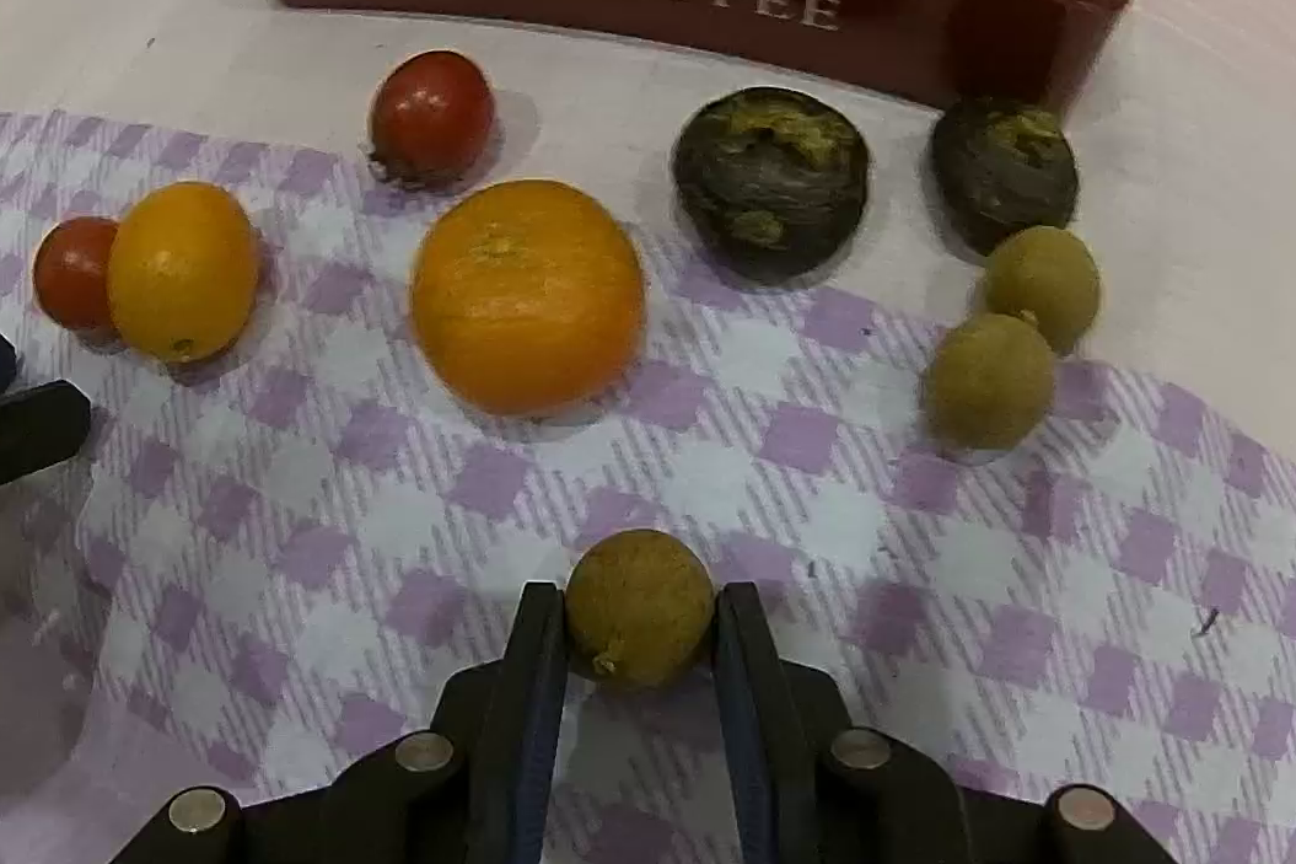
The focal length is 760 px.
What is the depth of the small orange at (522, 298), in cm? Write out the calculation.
Actual span ≈ 3.9 cm
Edge pixels: (421, 343), (633, 250)
Apparent span = √((633 − 421)² + (343 − 250)²) = 232 px
Depth = focal length × actual span / apparent span = 760 × 3.9 / 232 = 12.8 cm
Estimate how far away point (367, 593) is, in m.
0.133
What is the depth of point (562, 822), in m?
0.118
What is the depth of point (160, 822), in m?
0.061
